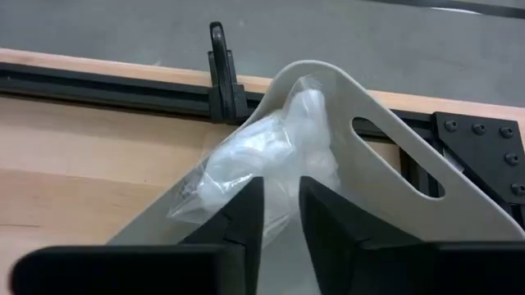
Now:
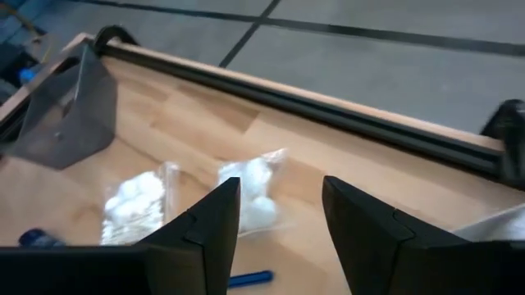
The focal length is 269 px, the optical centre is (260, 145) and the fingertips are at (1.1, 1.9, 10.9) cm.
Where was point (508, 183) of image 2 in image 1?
[224, 122]
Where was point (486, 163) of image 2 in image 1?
[200, 105]
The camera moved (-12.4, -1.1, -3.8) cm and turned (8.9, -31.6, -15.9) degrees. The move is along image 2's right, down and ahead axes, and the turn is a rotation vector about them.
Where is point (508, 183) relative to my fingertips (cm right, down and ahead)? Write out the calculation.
In image 1: (224, 122)
Lens distortion: small
Corrected for the turn = (224, 122) rotated by (-8.9, 31.6, 15.9) degrees = (380, 177)
Parallax in x = 380 − 508 = -128 px
Pixels from centre = 380 − 260 = 120 px
Depth = (focal length × move right − pixels from centre × move ahead) / parallax = (269 × (-12.4) − 120 × (-3.8)) / (-128) = (-3335.6 − (-456)) / (-128) = -2879.6 / (-128) = 22.5 cm
Right of the camera ≈ 21.1 cm
Down from the camera ≈ 3.2 cm
Offset = (right, down, depth) − fingertips = (21.1, 3.2, 22.5) − (1.1, 1.9, 10.9) = (20.0, 1.3, 11.6) cm
If I closed now, would that point be between the fingertips? no
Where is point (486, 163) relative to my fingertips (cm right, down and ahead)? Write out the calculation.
In image 1: (200, 105)
Lens distortion: small
Corrected for the turn = (200, 105) rotated by (-8.9, 31.6, 15.9) degrees = (359, 153)
Parallax in x = 359 − 486 = -127 px
Pixels from centre = 359 − 260 = 99 px
Depth = (focal length × move right − pixels from centre × move ahead) / parallax = (269 × (-12.4) − 99 × (-3.8)) / (-127) = (-3335.6 − (-376.2)) / (-127) = -2959.4 / (-127) = 23.3 cm
Right of the camera ≈ 19.9 cm
Down from the camera ≈ 1.6 cm
Offset = (right, down, depth) − fingertips = (19.9, 1.6, 23.3) − (1.1, 1.9, 10.9) = (18.8, -0.3, 12.4) cm
If I closed now, would that point be between the fingertips? no
